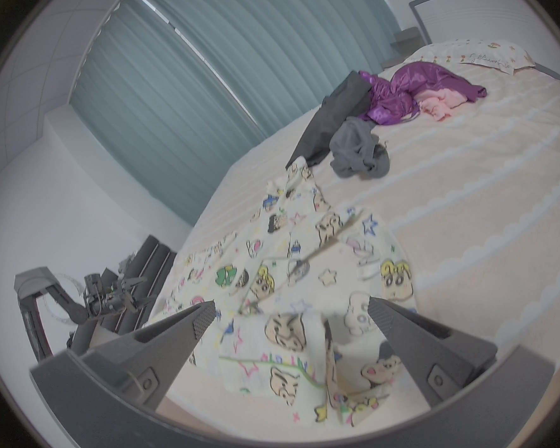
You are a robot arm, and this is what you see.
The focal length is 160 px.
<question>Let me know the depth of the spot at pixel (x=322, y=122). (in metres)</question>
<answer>0.351 metres.</answer>
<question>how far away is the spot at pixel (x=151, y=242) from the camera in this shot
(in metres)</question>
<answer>It's about 1.692 metres away.</answer>
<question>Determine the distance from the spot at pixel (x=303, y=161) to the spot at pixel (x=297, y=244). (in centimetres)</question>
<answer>That's roughly 22.8 centimetres.</answer>
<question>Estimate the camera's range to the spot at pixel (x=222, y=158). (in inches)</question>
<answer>62.6 inches from the camera.</answer>
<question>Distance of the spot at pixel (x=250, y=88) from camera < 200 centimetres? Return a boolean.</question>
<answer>true</answer>
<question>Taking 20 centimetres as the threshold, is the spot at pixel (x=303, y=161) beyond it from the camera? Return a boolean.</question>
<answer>true</answer>
